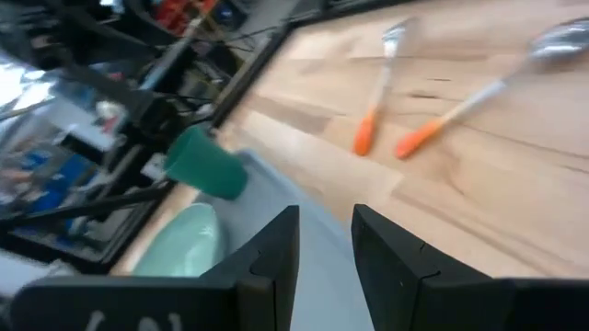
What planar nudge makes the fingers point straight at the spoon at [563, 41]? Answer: 180 mm right, then 66 mm up.
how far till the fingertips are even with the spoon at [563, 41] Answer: Approx. 135 mm.
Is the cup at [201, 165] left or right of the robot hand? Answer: Left.
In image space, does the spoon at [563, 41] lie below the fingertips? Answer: No.
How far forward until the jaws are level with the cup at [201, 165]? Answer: Approx. 279 mm.
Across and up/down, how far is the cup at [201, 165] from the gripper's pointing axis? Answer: 141 mm left, then 83 mm down.
